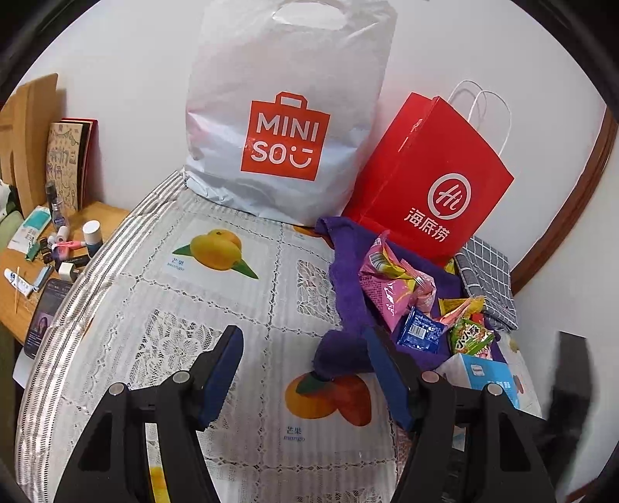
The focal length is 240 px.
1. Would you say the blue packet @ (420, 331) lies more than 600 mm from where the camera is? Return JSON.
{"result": false}
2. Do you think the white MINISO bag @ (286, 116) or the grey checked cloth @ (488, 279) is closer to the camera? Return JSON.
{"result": "white MINISO bag"}
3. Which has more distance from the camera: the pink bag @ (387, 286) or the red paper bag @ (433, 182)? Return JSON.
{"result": "red paper bag"}
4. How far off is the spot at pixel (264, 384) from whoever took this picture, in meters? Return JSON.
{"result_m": 0.163}
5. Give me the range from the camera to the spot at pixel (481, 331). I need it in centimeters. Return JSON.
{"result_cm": 26.4}
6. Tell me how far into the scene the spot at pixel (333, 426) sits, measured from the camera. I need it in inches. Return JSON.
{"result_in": 6.2}
